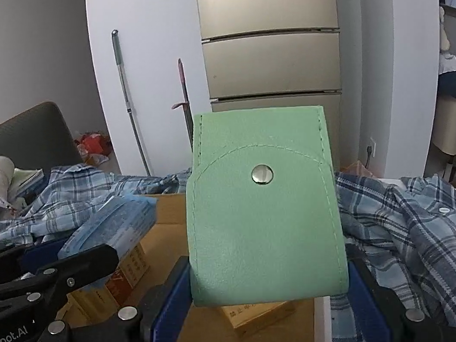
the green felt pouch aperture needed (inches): 2.7
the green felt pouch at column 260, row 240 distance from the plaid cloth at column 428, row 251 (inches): 6.1
